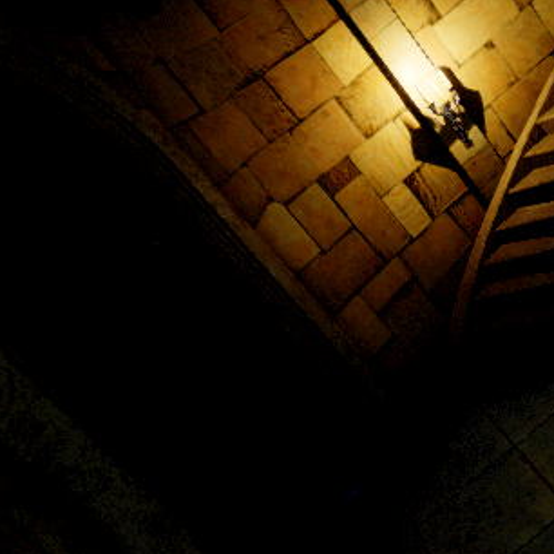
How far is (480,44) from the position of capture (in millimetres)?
7092

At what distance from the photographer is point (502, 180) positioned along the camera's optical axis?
276 inches

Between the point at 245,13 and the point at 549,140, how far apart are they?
3.76 m

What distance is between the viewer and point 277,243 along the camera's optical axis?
6355mm

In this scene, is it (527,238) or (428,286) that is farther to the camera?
(428,286)

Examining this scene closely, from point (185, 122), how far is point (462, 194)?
342 cm

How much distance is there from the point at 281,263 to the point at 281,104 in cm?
194

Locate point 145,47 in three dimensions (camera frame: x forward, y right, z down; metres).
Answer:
(6.47, -1.25, -2.31)

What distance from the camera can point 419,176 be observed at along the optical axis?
7175 millimetres

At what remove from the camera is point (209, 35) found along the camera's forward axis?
681 cm

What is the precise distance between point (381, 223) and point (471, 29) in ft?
8.82

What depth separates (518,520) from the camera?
3.92 meters

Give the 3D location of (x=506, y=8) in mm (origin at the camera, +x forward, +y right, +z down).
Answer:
(6965, 2848, -3318)

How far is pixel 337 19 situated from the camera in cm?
713

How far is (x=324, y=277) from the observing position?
21.2ft

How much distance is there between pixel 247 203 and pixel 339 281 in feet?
4.28

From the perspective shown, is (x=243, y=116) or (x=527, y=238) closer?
(x=527, y=238)

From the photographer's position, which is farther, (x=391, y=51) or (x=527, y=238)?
(x=391, y=51)

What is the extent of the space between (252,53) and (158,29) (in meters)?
1.00

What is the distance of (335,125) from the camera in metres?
7.04

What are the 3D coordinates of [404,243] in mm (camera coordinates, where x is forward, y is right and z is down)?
(7015, 1602, -412)
